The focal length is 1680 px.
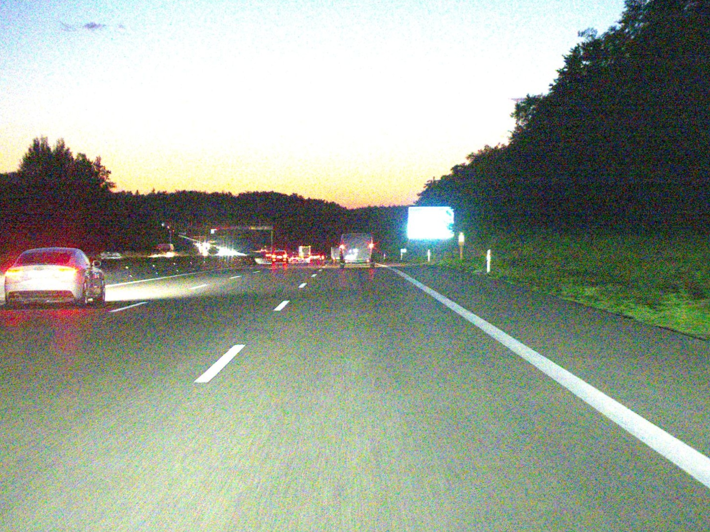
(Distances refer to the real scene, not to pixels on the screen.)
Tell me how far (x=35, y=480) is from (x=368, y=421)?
406 cm

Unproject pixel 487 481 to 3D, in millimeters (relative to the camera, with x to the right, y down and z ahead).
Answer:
(838, 1352, 10616)

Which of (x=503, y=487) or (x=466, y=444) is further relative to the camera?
(x=466, y=444)

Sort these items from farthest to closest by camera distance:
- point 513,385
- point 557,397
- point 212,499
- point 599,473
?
point 513,385, point 557,397, point 599,473, point 212,499

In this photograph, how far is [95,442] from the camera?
40.8 ft

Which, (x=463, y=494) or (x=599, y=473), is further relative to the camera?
(x=599, y=473)

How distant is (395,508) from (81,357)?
12.2 m

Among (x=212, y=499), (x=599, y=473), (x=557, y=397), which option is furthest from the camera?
(x=557, y=397)

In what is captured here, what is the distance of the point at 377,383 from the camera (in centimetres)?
1772

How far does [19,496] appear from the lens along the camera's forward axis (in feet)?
32.3

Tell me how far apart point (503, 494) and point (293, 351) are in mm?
12698

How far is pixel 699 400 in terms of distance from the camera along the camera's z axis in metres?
16.1

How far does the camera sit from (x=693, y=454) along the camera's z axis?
12.1 m

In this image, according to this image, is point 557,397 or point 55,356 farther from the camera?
point 55,356

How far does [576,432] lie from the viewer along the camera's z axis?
43.8ft

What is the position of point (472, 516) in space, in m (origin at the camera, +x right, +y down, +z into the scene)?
(0.65, 1.39, 9.37)

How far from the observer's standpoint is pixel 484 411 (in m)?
14.9

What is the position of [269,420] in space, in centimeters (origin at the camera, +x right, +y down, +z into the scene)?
(-72, 129, 1408)

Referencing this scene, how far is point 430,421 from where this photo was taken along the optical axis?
14.0 meters

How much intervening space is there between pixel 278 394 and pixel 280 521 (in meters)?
7.32

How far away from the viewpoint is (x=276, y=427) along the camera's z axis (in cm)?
1359

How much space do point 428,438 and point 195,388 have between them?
189 inches

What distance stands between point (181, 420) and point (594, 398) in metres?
4.36
